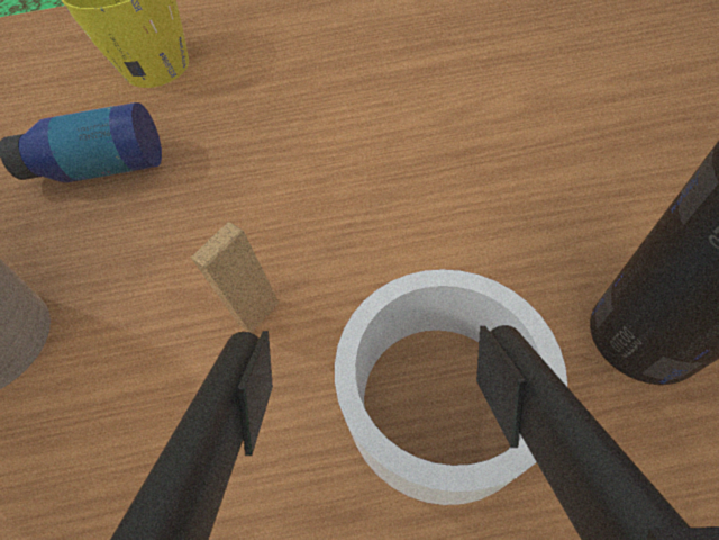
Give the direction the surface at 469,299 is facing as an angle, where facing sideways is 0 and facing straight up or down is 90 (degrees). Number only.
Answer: 0
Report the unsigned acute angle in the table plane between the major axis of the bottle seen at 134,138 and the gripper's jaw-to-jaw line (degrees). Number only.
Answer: 8
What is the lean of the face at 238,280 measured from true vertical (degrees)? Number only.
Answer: 0
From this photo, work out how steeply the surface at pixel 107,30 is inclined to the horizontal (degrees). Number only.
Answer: 83
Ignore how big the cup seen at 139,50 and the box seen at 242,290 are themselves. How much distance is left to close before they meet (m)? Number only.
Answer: 0.23
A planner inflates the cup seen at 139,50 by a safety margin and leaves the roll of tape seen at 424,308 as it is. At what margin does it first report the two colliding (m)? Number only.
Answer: 0.28
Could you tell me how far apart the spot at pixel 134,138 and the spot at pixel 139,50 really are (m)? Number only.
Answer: 0.10
